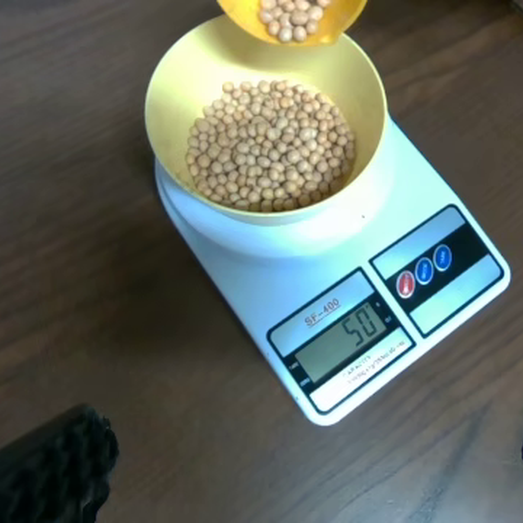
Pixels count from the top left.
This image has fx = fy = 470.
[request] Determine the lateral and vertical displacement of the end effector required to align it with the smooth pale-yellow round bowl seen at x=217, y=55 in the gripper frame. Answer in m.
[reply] The alignment correction needed for the smooth pale-yellow round bowl seen at x=217, y=55 in the gripper's frame is 0.056m left and 0.060m up.
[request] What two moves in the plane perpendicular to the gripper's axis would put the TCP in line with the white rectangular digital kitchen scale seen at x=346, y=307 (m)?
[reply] The in-plane displacement from the gripper axis to the white rectangular digital kitchen scale seen at x=346, y=307 amounts to 0.016m right and 0.069m down.
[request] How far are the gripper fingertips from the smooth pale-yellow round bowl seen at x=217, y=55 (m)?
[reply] Measured at the fingertips, my distance to the smooth pale-yellow round bowl seen at x=217, y=55 is 0.228m.
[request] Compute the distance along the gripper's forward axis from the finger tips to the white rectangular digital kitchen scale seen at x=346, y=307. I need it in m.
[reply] The gripper's remaining advance to be level with the white rectangular digital kitchen scale is 0.159m.
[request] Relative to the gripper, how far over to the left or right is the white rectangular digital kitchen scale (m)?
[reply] Measured left/right from the fingertips, the white rectangular digital kitchen scale sits 0.016m right.
